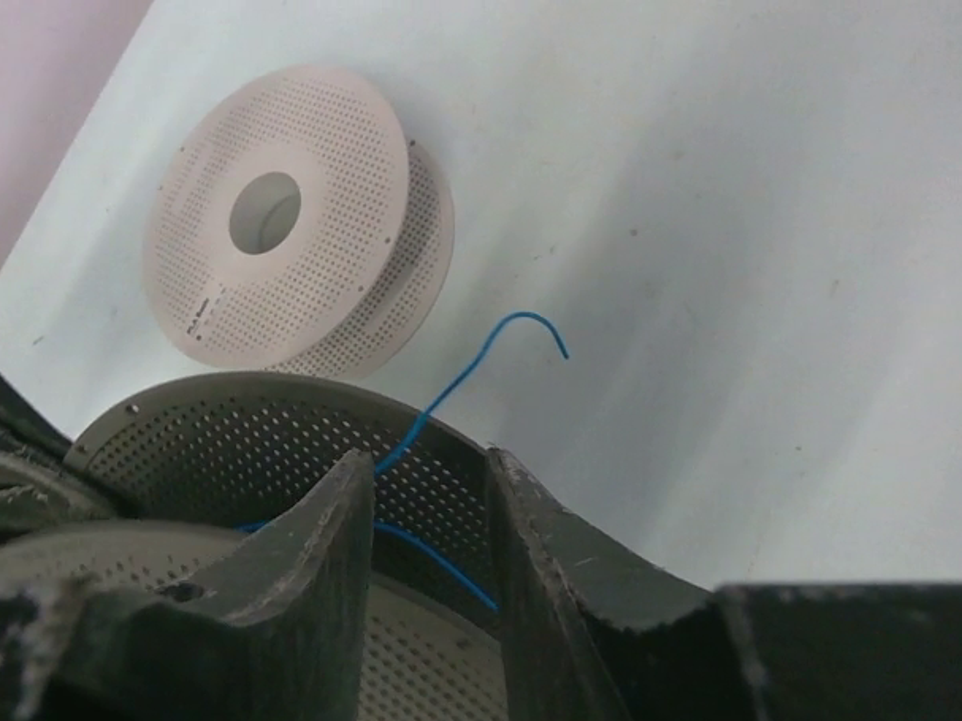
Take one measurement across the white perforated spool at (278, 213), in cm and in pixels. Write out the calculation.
Actual size ≈ 19.5 cm
Endpoints: (186, 352), (366, 83)
Apparent size = √((366 − 186)² + (352 − 83)²) = 324 px
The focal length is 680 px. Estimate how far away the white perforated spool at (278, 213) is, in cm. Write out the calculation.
Distance from the camera = focal length × actual size ÷ apparent size = 680 × 19.5 ÷ 324 = 40.9 cm
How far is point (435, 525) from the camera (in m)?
0.224
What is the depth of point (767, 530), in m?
0.322
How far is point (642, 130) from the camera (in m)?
0.396
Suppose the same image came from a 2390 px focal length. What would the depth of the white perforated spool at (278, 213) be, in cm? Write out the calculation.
Distance from the camera = focal length × actual size ÷ apparent size = 2390 × 19.5 ÷ 324 = 143.8 cm
